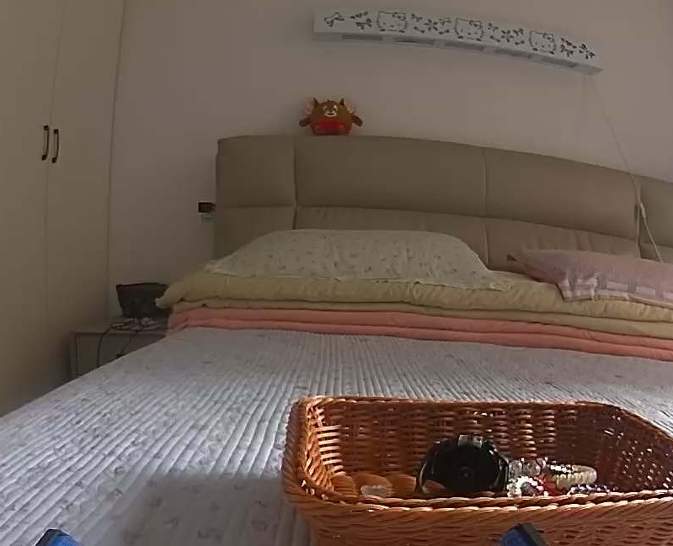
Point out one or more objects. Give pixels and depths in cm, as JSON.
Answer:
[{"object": "black watch", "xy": [462, 466], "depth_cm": 30.6}, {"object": "brown wicker basket", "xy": [663, 456], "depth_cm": 31.1}]

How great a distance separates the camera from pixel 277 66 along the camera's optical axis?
194.9cm

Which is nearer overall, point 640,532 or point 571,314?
point 640,532

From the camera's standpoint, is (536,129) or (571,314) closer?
(571,314)

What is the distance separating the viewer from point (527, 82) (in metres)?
1.898

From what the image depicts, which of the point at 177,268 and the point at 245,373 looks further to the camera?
the point at 177,268

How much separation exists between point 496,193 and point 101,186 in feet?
4.890

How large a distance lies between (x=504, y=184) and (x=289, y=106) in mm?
847

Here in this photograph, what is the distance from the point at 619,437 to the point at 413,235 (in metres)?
1.063

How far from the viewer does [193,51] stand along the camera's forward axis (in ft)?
6.453

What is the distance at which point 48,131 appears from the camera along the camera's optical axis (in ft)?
5.020

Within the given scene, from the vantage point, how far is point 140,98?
198.1 centimetres

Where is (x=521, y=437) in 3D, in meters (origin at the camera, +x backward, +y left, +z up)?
(-0.389, -0.153, -0.127)

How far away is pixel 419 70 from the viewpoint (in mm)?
1920

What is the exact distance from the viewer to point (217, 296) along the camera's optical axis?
1221 mm

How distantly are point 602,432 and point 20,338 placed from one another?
1574 millimetres

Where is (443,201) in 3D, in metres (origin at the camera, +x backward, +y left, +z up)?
(-1.767, -0.368, 0.256)

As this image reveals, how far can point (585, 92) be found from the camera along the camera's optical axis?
6.188 feet
